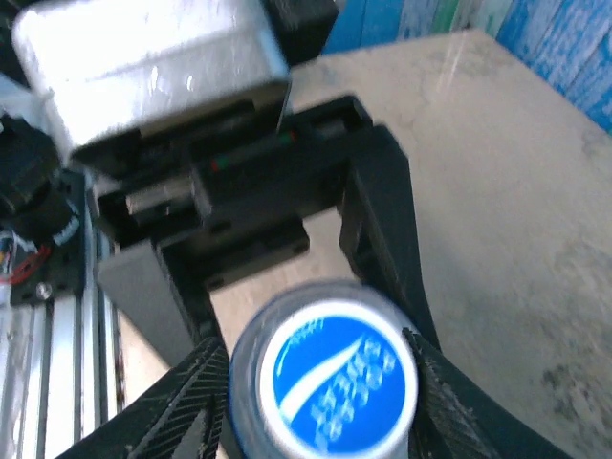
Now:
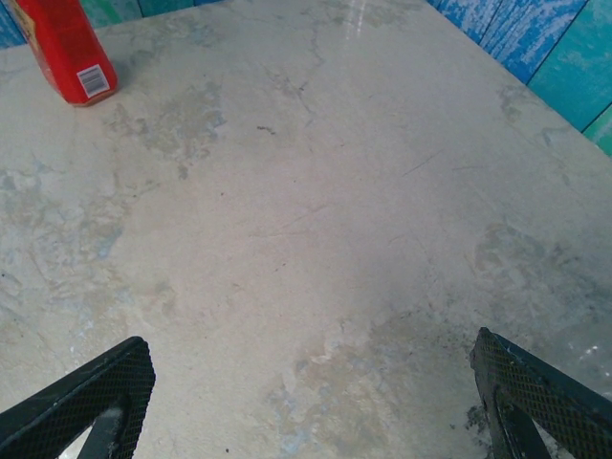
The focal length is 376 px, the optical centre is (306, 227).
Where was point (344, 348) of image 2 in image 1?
[446, 314]
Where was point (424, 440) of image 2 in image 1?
[507, 386]
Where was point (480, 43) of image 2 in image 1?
[565, 95]
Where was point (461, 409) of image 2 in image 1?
[538, 370]
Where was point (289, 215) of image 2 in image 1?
hidden
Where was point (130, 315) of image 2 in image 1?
[289, 271]
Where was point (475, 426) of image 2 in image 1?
[550, 383]
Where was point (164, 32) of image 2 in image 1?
[305, 74]
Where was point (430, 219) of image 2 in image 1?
[516, 230]
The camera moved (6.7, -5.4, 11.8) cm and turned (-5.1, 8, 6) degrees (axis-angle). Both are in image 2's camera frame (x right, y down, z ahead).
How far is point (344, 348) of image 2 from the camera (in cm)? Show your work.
Same point in image 1: (446, 314)
Lens distortion: small
Without the rotation = (446, 314) rotated by (5.1, -8, -6) degrees = (393, 265)
Disparity in y = 265 − 348 = -83 px
Pixels from centre = 265 − 227 = 38 px
Depth = (focal length × move down − pixels from centre × move ahead) / disparity = (376 × (-5.4) − 38 × 11.8) / (-83) = (-2030.4 − 448.4) / (-83) = -2478.8 / (-83) = 29.9 cm
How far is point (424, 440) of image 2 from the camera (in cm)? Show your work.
Same point in image 1: (507, 386)
Lens distortion: small
Without the rotation = (507, 386) rotated by (5.1, -8, -6) degrees = (451, 322)
Disparity in y = 322 − 440 = -118 px
Pixels from centre = 322 − 227 = 95 px
Depth = (focal length × move down − pixels from centre × move ahead) / disparity = (376 × (-5.4) − 95 × 11.8) / (-118) = (-2030.4 − 1121) / (-118) = -3151.4 / (-118) = 26.7 cm
